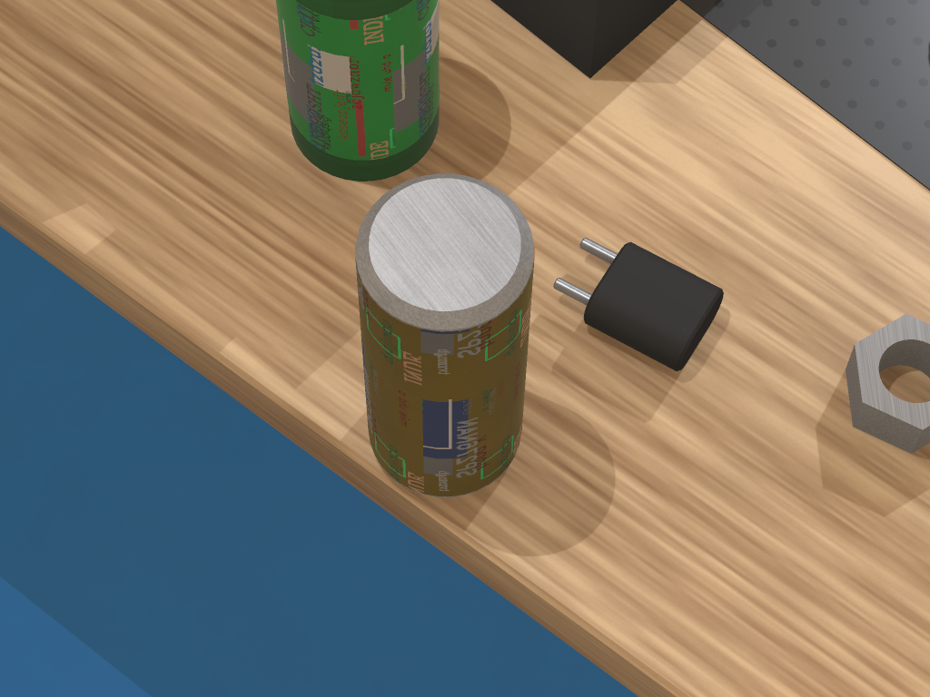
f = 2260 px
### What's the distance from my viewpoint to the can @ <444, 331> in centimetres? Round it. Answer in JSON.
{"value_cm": 66}

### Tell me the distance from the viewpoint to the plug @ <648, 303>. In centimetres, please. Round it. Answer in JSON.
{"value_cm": 79}

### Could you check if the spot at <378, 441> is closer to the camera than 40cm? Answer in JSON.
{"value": false}

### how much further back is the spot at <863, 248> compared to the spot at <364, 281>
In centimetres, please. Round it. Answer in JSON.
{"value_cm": 16}

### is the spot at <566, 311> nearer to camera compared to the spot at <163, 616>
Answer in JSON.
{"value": true}

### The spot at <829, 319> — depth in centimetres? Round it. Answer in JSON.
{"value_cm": 81}

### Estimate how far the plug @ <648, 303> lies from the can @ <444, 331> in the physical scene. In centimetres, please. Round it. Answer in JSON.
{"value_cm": 15}

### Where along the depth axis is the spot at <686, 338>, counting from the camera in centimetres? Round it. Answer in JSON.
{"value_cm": 78}

